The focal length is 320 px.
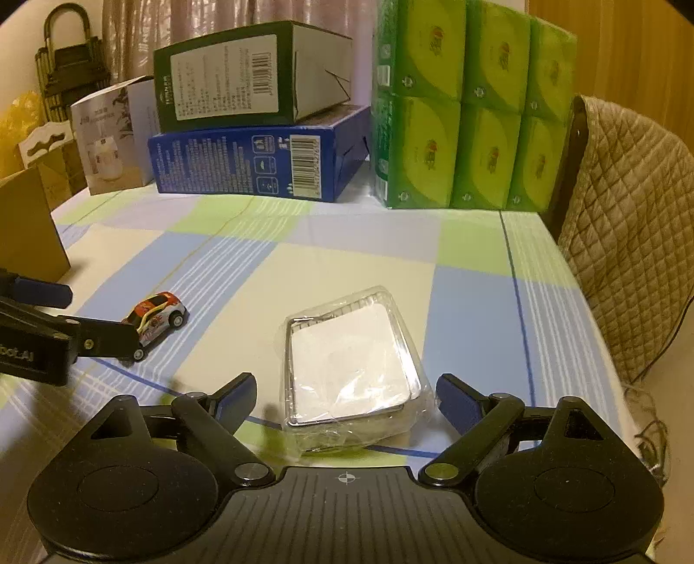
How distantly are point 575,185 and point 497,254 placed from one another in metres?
0.241

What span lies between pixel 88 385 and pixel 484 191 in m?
0.442

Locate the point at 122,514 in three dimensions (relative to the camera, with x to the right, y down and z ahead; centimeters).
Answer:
(-3.9, 3.7, 3.6)

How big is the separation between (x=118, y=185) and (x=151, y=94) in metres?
0.164

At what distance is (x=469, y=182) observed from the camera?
0.348 m

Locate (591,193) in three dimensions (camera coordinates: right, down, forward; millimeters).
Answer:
(376, -163, 373)

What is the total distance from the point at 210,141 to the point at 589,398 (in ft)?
1.510

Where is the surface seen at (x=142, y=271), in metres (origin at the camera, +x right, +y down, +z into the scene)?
(-0.194, -0.027, 0.265)

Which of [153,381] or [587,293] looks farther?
[587,293]

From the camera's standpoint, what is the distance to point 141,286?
0.248 m

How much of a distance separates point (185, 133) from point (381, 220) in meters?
0.276

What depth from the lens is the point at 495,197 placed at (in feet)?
1.192

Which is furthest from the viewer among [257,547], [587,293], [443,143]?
[587,293]

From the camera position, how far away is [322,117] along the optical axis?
0.356 meters

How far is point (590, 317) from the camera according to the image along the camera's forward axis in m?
0.225

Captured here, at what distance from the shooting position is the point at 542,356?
0.197 meters

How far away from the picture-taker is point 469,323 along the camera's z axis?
0.222 m

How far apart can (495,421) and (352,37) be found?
1408 mm

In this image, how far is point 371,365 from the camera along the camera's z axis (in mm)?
149

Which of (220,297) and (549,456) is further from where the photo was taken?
(220,297)

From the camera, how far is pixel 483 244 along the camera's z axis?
1.011ft

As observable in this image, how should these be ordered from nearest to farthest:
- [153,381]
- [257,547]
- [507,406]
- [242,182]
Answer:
[257,547], [507,406], [153,381], [242,182]

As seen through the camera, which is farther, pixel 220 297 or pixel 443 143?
pixel 443 143
